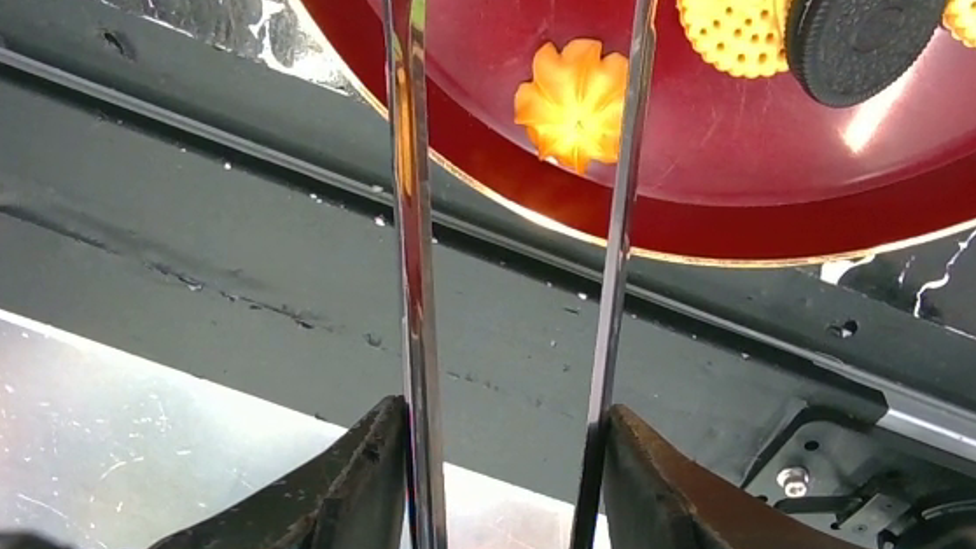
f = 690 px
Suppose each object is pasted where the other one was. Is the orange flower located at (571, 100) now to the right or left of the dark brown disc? Right.
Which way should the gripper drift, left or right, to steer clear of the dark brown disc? Left.
